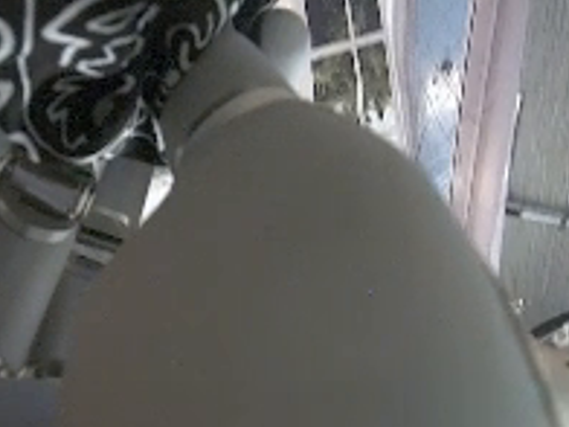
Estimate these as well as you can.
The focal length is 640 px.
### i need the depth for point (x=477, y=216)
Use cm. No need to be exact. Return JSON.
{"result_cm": 120}

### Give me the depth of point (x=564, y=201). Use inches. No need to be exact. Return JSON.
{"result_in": 79}

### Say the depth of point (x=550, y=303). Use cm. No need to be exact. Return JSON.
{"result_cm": 213}

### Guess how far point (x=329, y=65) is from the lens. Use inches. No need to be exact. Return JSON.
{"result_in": 33}

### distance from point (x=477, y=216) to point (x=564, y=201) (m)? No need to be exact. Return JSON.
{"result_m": 0.91}

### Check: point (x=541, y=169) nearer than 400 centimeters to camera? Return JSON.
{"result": true}

